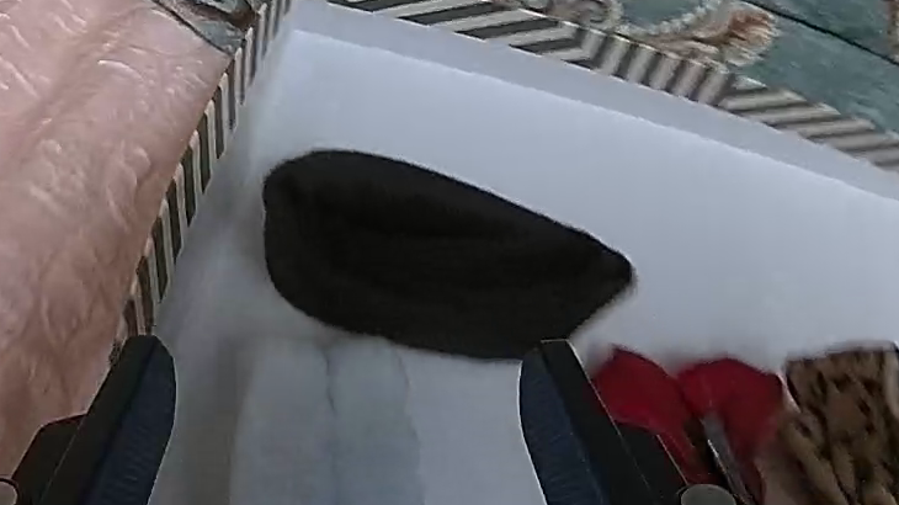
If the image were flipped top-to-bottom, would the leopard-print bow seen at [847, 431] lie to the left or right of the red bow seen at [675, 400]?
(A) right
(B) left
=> A
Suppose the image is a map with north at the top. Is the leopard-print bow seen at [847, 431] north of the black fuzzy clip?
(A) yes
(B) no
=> B
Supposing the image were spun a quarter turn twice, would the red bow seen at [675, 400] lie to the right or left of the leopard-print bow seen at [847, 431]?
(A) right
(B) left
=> A
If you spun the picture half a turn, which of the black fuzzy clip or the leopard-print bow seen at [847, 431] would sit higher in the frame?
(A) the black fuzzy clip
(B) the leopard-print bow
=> B
